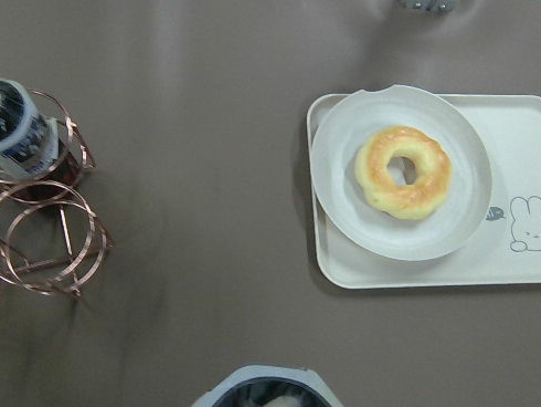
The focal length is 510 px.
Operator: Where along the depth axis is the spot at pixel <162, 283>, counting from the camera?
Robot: 51.1cm
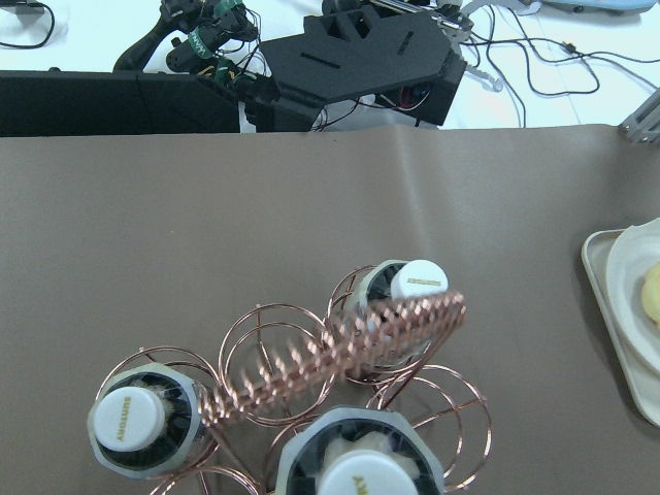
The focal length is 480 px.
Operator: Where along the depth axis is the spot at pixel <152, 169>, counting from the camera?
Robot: 53.3cm
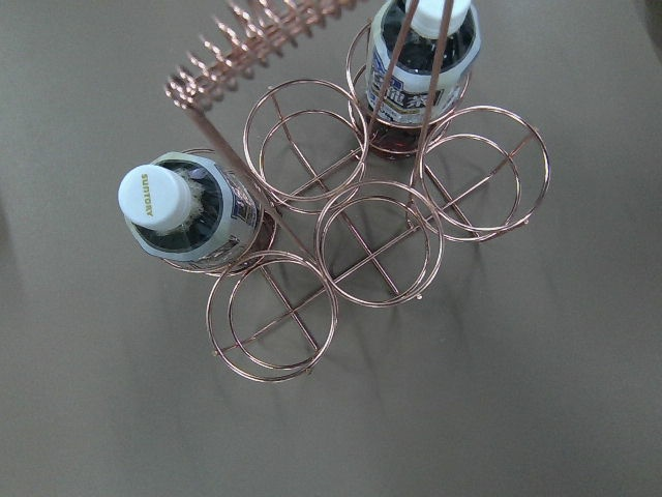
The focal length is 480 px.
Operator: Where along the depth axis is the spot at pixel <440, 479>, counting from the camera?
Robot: 41.4cm
